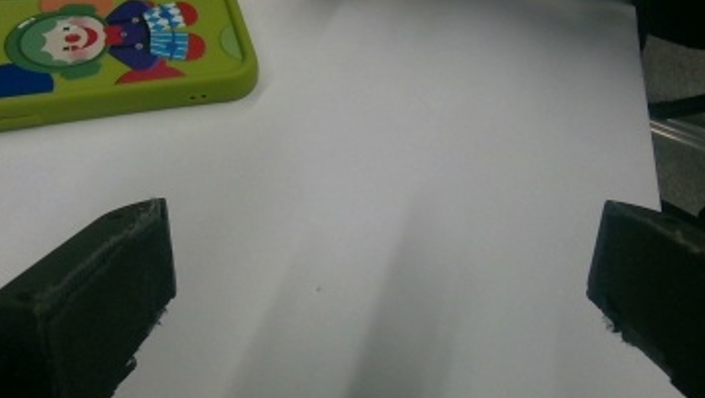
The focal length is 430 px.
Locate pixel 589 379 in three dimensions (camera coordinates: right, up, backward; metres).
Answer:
(0.081, -0.061, -0.149)

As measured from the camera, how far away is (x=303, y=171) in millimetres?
173

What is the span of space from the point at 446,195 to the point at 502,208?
0.024 metres

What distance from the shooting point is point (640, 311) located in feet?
0.252

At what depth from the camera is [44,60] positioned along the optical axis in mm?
166

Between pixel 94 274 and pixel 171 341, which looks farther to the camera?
pixel 171 341

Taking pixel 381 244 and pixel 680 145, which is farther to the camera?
pixel 680 145

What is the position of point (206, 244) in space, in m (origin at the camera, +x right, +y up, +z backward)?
(-0.051, -0.016, -0.149)

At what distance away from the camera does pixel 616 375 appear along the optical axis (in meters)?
0.152

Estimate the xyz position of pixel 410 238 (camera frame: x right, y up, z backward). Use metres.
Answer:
(0.022, -0.015, -0.166)

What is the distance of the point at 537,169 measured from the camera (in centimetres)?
19.8

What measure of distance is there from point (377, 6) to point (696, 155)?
139.4 cm

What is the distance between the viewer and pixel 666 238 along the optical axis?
0.071 metres

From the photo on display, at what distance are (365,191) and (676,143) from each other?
1438 millimetres

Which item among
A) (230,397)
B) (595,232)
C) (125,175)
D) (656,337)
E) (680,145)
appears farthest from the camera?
(680,145)

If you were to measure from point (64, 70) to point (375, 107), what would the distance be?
0.425 feet

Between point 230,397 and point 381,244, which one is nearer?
point 230,397

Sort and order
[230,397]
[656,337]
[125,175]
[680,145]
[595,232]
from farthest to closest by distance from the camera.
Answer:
1. [680,145]
2. [595,232]
3. [125,175]
4. [230,397]
5. [656,337]

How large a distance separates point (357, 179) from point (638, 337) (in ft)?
0.375

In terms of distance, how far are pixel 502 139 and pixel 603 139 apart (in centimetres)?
5.7

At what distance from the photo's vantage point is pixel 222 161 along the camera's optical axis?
0.553 ft

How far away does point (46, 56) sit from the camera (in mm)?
167

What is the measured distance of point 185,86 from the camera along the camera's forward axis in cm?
17.1
